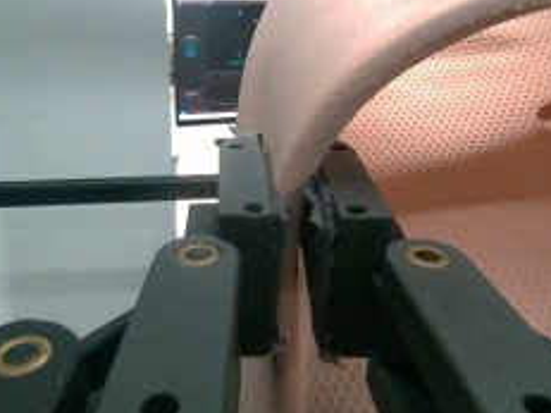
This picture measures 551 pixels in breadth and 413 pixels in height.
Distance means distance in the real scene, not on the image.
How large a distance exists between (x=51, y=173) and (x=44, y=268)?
30.6cm

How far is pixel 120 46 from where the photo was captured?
137.1cm

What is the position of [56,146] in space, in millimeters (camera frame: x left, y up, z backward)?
(621, 169, -1427)

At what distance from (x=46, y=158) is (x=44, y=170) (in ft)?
0.120

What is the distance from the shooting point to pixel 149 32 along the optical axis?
1374 millimetres

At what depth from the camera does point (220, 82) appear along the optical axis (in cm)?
147.4

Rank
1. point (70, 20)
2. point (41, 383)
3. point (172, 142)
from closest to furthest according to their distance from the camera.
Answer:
point (41, 383)
point (70, 20)
point (172, 142)

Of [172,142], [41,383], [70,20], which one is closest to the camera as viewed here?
[41,383]

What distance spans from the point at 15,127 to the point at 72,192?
0.615m

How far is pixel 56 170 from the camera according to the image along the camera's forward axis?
1450 millimetres

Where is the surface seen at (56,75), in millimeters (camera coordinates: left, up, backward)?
(595, 355, -1359)

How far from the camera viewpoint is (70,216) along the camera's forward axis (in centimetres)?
150.2

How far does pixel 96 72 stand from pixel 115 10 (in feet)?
0.568

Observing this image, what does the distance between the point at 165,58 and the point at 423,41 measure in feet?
4.633

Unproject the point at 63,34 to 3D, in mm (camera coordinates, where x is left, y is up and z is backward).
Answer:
(563, 455, -1327)

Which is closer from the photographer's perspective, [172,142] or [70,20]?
[70,20]

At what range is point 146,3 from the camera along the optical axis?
1346 mm

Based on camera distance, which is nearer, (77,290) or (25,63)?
(25,63)

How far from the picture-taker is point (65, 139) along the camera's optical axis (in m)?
1.426

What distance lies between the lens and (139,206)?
153.9cm

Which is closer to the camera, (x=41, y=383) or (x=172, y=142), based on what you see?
(x=41, y=383)

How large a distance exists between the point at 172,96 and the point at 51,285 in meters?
0.695

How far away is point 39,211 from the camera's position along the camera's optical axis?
1.475m
